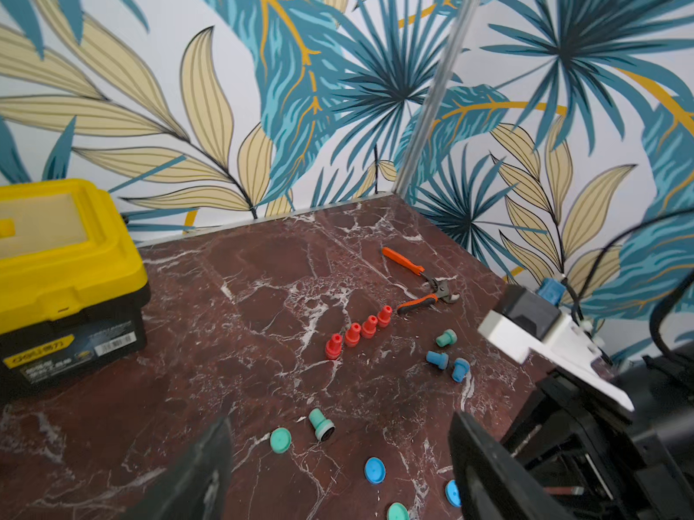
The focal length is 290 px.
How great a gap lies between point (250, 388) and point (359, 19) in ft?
2.252

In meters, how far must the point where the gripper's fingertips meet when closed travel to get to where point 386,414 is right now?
0.394

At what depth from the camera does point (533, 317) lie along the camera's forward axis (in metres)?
0.209

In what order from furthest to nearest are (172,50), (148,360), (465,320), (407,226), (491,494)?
(407,226), (465,320), (172,50), (148,360), (491,494)

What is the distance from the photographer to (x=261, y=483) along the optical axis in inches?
13.51

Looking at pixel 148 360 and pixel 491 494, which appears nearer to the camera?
pixel 491 494

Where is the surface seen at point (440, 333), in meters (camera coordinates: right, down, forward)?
(0.189, 0.139, 0.595)

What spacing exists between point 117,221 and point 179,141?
0.222 meters

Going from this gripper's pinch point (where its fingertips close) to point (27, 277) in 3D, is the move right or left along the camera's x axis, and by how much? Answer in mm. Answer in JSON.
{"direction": "left", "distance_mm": 290}

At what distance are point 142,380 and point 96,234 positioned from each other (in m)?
0.193

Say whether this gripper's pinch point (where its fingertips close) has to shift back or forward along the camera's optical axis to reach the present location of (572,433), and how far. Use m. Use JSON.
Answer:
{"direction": "forward", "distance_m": 0.095}

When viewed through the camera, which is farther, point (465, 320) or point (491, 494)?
point (465, 320)

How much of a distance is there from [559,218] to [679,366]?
24.26 inches

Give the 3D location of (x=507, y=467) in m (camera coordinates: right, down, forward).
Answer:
(0.038, 0.046, 0.069)

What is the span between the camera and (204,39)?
1.493 feet

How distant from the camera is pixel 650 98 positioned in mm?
561

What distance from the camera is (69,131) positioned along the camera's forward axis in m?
0.414

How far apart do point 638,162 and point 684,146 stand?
0.201 feet

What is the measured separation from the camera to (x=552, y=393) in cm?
23.2

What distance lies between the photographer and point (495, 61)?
29.07 inches

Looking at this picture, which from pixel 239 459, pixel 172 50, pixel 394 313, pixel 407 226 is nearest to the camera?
pixel 239 459

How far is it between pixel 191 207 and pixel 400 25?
23.97 inches

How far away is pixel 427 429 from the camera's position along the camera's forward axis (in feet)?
1.461

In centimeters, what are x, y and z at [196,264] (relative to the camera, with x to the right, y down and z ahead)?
(-28.6, 0.9, 54.7)

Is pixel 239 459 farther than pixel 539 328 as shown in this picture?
Yes

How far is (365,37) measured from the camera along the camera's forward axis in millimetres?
636

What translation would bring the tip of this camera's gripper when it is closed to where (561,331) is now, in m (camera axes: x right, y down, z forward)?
(0.148, -0.004, 0.107)
